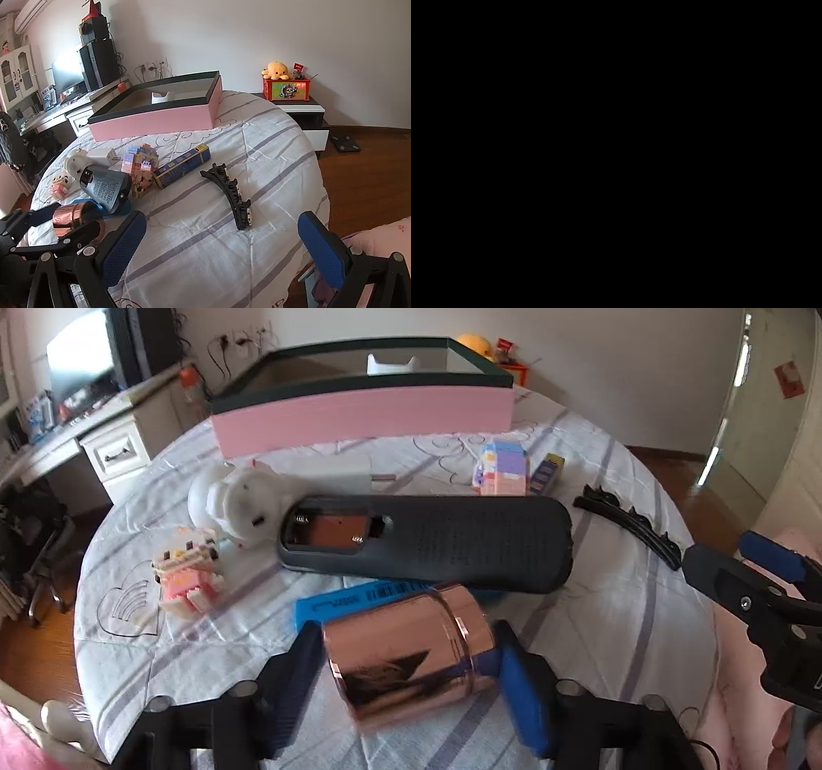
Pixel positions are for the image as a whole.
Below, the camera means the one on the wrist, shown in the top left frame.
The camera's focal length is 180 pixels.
Report the longest visible dimension of the dark blue box located at (x=182, y=170).
Answer:
8.0 cm.
How much jaw opening does the dark blue box located at (x=182, y=170) require?
Answer:
2.4 cm.
distance from camera to the black hair clip located at (x=230, y=192)?
Answer:
17.6 cm.
what depth is the dark blue box located at (x=182, y=170) at
Answer:
21.9 cm.
